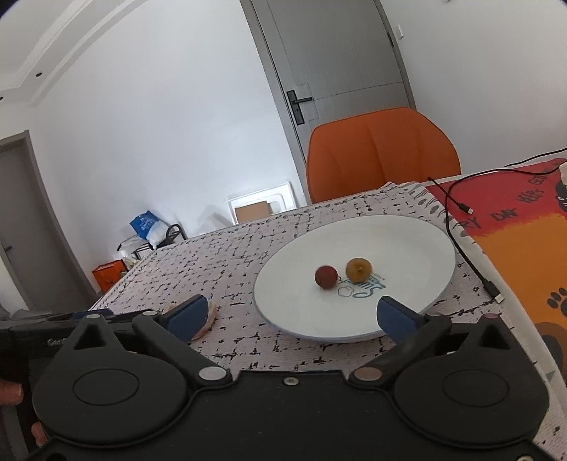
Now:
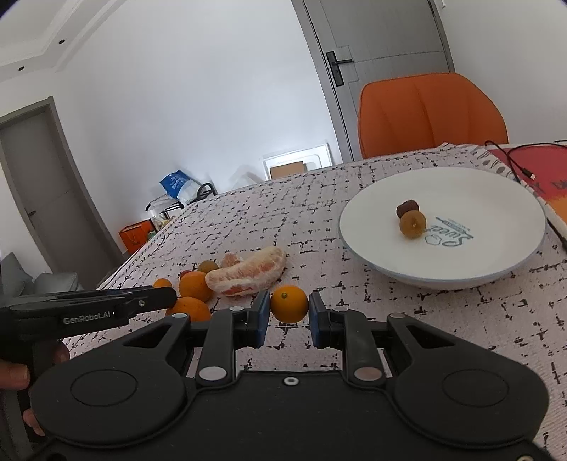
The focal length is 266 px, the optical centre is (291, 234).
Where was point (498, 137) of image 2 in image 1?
[448, 168]
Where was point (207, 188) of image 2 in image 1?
[176, 229]
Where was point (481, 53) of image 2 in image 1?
[438, 81]
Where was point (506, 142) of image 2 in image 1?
[456, 173]
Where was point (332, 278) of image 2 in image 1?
[251, 329]
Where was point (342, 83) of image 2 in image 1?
[303, 122]
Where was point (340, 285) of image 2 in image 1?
[256, 336]
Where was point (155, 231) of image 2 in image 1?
[126, 271]
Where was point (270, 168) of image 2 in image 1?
[235, 209]
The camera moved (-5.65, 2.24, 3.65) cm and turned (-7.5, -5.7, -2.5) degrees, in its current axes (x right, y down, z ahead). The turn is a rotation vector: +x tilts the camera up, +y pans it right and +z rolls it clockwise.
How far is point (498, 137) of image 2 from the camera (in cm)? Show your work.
Match in image 1: (448, 168)
Lens distortion: too large to triangulate
Depth ≈ 54.6 cm
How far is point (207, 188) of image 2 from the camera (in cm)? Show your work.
Match in image 1: (176, 229)
Lens distortion: too large to triangulate
Depth ≈ 198.5 cm
